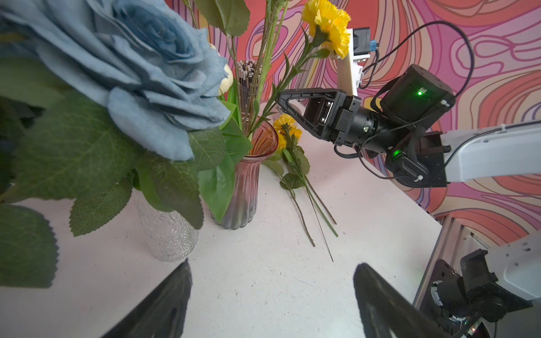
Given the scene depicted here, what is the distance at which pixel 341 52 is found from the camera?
214mm

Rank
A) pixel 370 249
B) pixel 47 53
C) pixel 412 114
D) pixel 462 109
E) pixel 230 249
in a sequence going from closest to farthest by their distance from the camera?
pixel 47 53
pixel 412 114
pixel 230 249
pixel 370 249
pixel 462 109

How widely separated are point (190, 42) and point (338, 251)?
0.461m

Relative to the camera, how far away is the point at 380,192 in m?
0.602

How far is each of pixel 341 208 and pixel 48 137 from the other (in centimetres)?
54.1

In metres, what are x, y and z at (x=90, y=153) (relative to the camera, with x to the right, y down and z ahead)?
(-0.067, -0.005, 0.070)

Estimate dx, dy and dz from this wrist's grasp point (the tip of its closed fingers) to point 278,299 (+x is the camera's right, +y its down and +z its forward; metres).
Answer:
(0.012, 0.178, 0.250)

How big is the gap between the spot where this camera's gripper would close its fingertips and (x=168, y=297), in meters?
0.046

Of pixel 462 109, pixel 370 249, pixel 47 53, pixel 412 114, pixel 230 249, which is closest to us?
pixel 47 53

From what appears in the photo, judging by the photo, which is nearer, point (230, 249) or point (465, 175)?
point (465, 175)

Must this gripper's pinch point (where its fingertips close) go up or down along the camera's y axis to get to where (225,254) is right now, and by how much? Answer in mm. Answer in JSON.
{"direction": "down", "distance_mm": 112}

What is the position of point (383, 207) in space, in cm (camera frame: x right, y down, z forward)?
(33.2, 11.5, 56.3)

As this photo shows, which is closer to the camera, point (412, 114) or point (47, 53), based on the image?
point (47, 53)

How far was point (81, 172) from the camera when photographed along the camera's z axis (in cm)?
6.8

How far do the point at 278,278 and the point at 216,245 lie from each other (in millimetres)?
136

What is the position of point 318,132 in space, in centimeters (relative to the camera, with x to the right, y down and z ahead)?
(6.9, -4.6, 27.6)

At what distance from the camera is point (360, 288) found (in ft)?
0.288

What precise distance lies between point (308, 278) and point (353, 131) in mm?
284

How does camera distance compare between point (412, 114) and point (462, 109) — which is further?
point (462, 109)

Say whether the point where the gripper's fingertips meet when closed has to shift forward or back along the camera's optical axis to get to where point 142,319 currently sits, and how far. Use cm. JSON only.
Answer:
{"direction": "back", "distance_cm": 3.3}

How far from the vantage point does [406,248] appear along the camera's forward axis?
49.1cm

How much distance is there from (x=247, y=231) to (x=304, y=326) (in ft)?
0.621

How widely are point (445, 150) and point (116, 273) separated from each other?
21.36 inches

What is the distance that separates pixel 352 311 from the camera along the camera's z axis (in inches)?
14.33

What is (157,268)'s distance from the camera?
1.080 feet

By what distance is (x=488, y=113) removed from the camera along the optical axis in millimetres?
489

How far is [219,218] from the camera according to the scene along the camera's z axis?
16.4 cm
